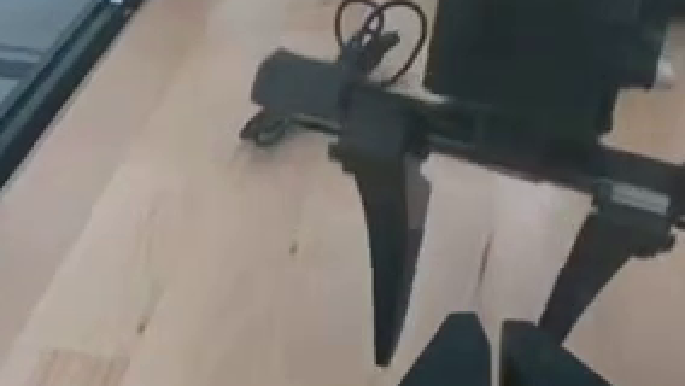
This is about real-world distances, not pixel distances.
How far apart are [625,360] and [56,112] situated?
322 mm

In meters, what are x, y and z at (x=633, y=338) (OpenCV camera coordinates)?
(0.128, 0.064, 0.329)

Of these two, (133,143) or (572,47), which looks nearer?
(572,47)

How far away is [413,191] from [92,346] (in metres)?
0.147

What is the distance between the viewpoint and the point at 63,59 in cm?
47.0

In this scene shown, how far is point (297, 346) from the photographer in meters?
0.324

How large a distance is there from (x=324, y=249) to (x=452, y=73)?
0.150m

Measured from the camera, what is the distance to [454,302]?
34.3cm

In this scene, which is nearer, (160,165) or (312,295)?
(312,295)

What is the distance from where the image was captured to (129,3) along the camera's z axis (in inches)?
20.66

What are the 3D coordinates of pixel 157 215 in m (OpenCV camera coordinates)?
(-0.085, 0.011, 0.380)

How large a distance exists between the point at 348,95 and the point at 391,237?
0.052 m

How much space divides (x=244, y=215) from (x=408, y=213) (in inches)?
5.02

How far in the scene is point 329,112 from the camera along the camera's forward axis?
0.275 meters

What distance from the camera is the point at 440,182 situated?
1.331 feet

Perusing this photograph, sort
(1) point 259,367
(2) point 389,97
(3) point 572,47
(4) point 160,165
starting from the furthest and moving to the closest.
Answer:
1. (4) point 160,165
2. (1) point 259,367
3. (2) point 389,97
4. (3) point 572,47

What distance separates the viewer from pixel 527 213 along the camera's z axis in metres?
0.388

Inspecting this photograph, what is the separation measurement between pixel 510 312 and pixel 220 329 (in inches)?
4.92

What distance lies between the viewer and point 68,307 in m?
0.337

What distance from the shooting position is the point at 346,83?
0.276 meters

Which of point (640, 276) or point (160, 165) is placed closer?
point (640, 276)

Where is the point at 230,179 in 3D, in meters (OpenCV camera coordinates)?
(-0.054, -0.006, 0.400)

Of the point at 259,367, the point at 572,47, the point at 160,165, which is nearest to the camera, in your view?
the point at 572,47
